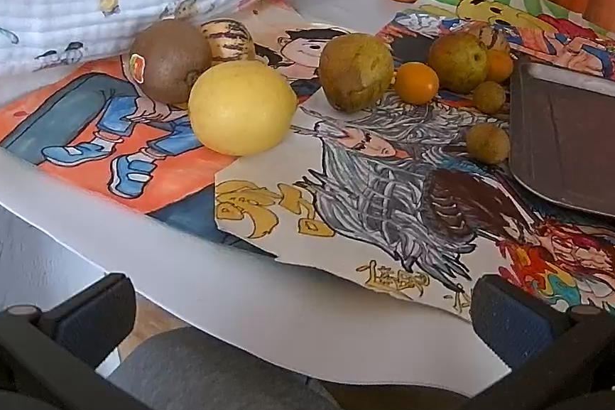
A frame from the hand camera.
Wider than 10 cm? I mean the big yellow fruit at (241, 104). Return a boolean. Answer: False
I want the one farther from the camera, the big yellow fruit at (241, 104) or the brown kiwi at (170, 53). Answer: brown kiwi
